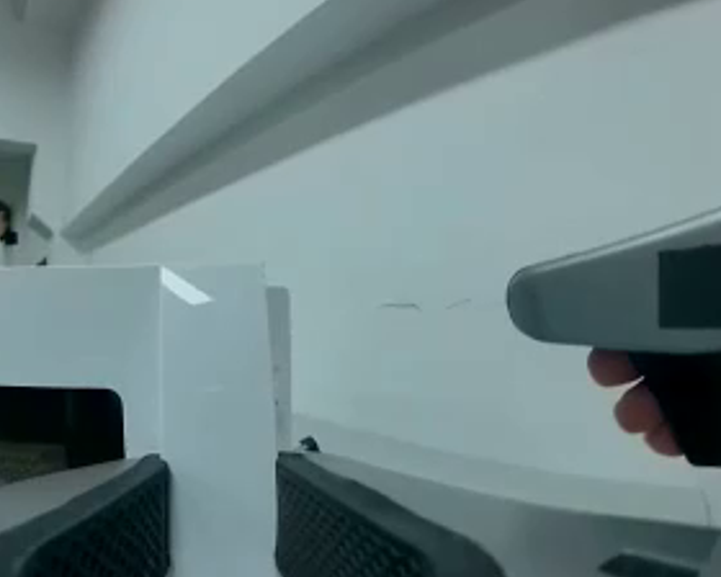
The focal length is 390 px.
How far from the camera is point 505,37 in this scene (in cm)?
55.2

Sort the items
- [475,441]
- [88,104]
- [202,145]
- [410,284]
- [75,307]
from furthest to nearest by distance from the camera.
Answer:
[88,104]
[202,145]
[410,284]
[475,441]
[75,307]

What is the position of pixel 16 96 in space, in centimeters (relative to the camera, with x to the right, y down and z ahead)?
(-214.9, -129.4, 169.1)

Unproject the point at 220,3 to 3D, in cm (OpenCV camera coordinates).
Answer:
(-28.7, -68.4, 75.2)

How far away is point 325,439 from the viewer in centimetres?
72.2

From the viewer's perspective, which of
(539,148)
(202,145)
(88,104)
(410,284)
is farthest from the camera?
(88,104)

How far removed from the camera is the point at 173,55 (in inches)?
35.41

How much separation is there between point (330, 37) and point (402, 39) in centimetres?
13.1

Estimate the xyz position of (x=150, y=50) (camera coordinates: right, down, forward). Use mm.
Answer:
(-634, -794, 1007)

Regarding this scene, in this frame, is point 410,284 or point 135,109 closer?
point 410,284

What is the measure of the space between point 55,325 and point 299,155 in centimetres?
79.3

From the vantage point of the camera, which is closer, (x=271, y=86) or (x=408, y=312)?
(x=408, y=312)

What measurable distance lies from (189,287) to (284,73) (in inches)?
30.83

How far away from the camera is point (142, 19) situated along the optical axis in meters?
1.074

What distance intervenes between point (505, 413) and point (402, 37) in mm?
641

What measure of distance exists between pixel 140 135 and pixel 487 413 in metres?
1.186

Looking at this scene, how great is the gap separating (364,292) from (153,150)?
80.6 cm

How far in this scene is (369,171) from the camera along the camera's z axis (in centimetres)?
72.0

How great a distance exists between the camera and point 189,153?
1095 mm

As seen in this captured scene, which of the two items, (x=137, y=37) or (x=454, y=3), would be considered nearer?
(x=454, y=3)

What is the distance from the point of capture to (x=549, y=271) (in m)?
0.125

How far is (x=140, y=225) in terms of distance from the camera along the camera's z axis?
140.0cm

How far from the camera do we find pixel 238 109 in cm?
86.6
